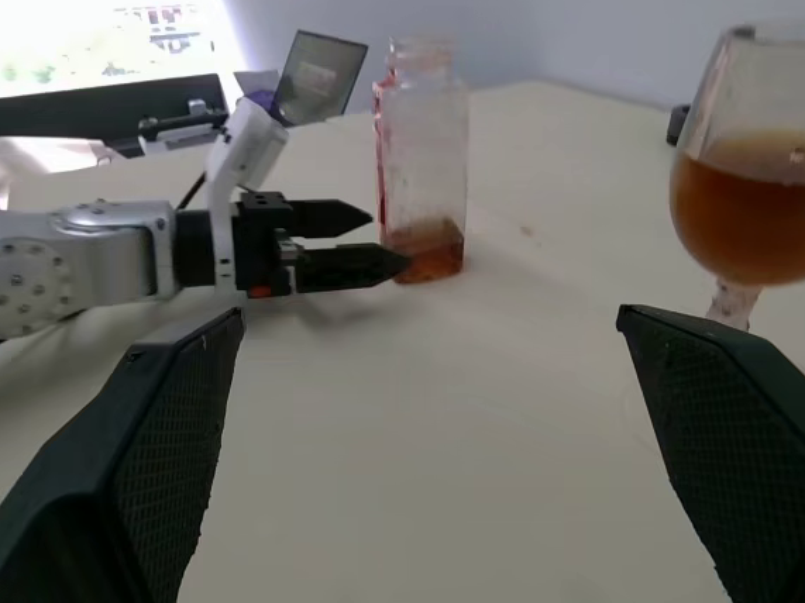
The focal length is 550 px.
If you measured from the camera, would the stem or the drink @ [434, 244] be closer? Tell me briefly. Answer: The stem is closer to the camera.
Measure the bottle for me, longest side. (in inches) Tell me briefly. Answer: It comes to about 6.4 in.
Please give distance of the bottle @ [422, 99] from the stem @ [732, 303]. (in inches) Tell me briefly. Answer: About 8.0 in, straight-line.
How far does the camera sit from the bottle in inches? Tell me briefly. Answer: The camera is 13.3 in from the bottle.
